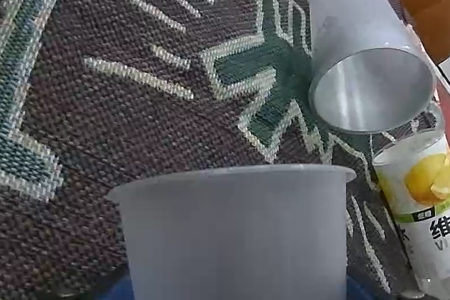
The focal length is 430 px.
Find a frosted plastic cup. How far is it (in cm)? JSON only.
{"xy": [237, 255], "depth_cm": 10.1}
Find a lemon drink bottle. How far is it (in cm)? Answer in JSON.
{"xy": [416, 170], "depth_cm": 27.8}
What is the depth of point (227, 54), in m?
0.235
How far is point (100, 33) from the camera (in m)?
0.180
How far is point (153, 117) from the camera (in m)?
0.187
